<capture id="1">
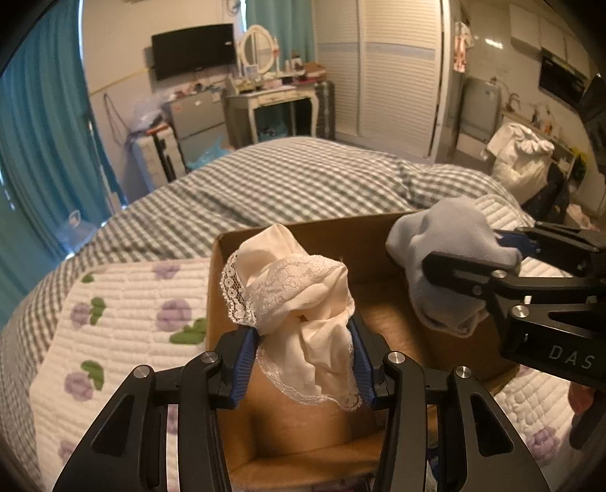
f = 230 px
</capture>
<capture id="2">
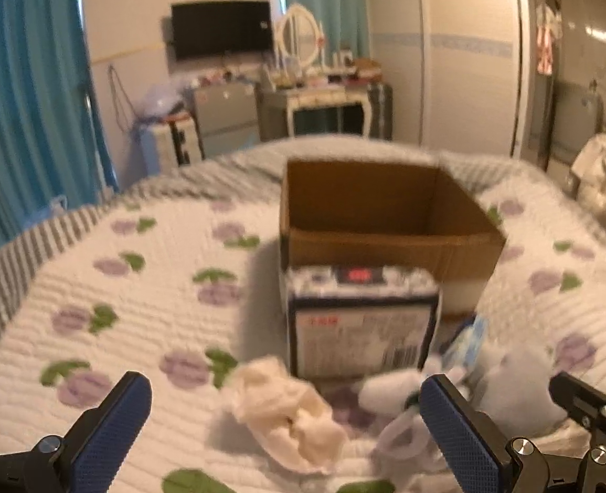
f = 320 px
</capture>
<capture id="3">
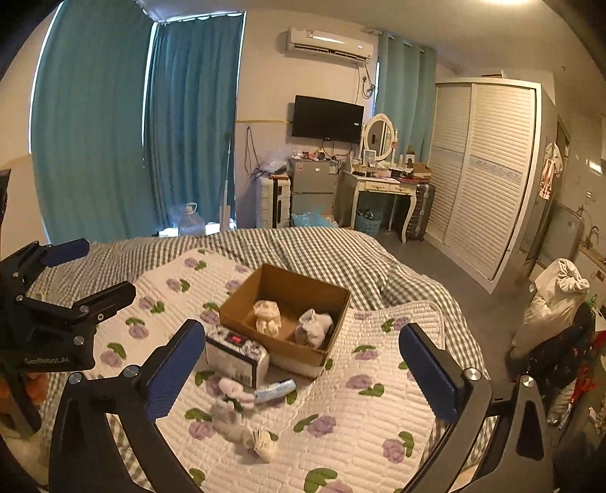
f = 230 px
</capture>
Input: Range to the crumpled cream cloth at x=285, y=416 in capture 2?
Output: 19.3 centimeters.
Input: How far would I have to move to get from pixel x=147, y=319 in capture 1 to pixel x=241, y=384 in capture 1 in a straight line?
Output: 23.2 centimeters.
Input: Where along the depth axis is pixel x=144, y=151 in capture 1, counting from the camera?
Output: 114.9 centimeters.
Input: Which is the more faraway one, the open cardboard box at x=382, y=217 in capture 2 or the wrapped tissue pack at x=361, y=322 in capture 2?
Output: The open cardboard box.
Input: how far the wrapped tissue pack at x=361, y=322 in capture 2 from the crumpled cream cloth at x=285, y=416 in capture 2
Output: 8.5 centimeters.
